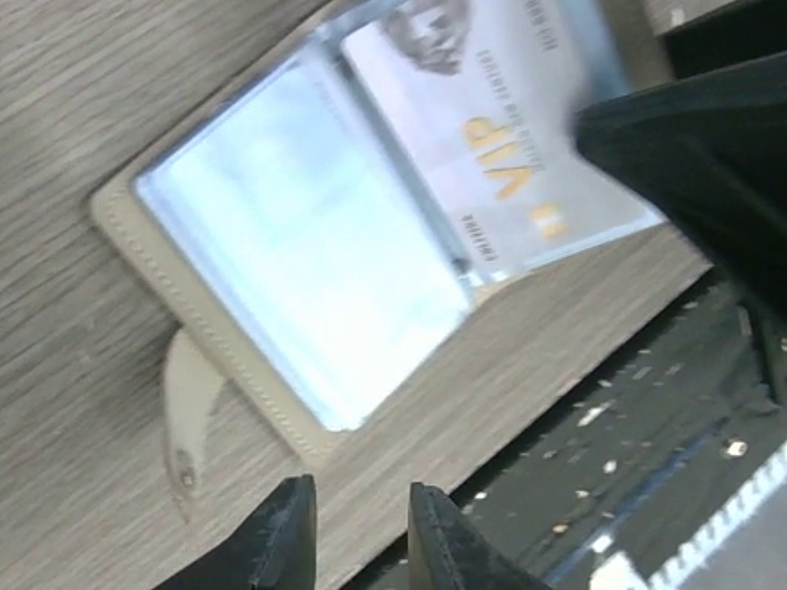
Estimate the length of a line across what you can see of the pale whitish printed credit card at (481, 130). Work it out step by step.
Real size ~ 5.3 cm
Endpoints: (412, 163), (590, 81)
Apparent size = sqrt((590 - 412)**2 + (163 - 81)**2) = 196 px
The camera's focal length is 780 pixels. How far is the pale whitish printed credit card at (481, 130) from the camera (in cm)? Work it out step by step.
Depth = focal length * real size / apparent size = 780 * 5.3 / 196 = 21.1 cm
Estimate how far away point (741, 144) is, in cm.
17.3
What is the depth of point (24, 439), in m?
0.204
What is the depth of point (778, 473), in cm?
38.7
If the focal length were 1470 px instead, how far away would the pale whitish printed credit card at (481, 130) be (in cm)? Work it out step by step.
Depth = focal length * real size / apparent size = 1470 * 5.3 / 196 = 39.8 cm
